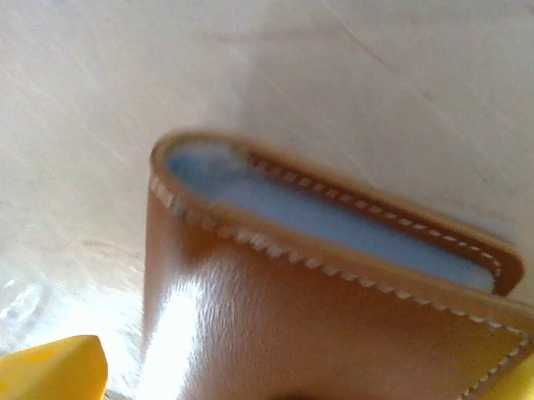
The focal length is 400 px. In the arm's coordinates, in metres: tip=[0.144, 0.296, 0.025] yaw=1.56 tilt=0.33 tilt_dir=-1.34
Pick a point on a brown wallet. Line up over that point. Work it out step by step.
Brown wallet: pixel (331, 324)
Spot straight below the gripper: (281, 353)
Offset right in the image ≈ 0.013 m
Offset up in the image ≈ 0.024 m
Image right, in the arm's axes = (cos(yaw), sin(yaw)) = (cos(1.56), sin(1.56)) = (0.011, 1.000)
Image up, in the arm's axes = (-sin(yaw), cos(yaw)) = (-1.000, 0.011)
Move = offset right · image right + offset up · image up = 0.013 · (0.011, 1.000) + 0.024 · (-1.000, 0.011) = (-0.024, 0.013) m
Goal = tip + move = (0.144, 0.296) + (-0.024, 0.013) = (0.120, 0.309) m
Distance to move = √((-0.024)² + 0.013²) = 0.027 m
Lined up already (within 0.02 m)? 0.027 ≥ 0.02, so no
